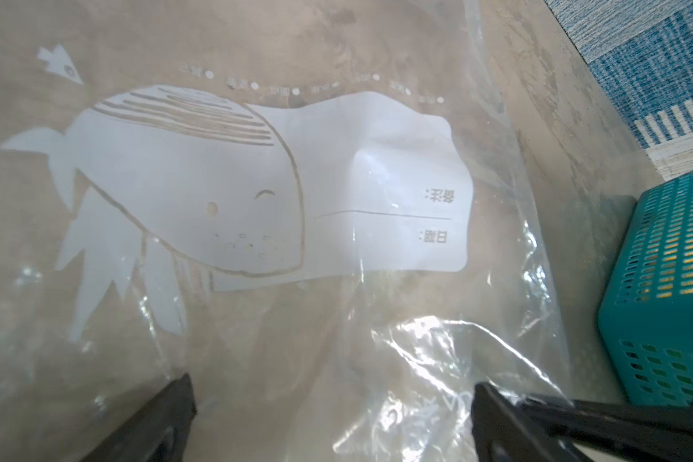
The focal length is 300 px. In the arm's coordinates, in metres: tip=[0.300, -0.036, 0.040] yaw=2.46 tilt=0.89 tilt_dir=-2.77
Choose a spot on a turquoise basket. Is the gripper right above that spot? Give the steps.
Turquoise basket: at (684, 315)
Going straight down, the gripper lands at: (291, 386)
Error right in the picture ≈ 0.278 m
Error up in the picture ≈ 0.025 m
Picture right, in the arm's axes = (cos(yaw), sin(yaw)) = (cos(2.46), sin(2.46)) = (-0.777, 0.630)
Picture up, in the arm's axes = (-sin(yaw), cos(yaw)) = (-0.630, -0.777)
Move = error right * picture right + error up * picture up = 0.278 * (-0.777, 0.630) + 0.025 * (-0.630, -0.777) = (-0.232, 0.156) m
New position = tip + move = (0.300, -0.036) + (-0.232, 0.156) = (0.068, 0.120) m
Distance to move = sqrt((-0.232)^2 + 0.156^2) = 0.280 m
Lined up (within 0.02 m)? 0.280 >= 0.02, so no
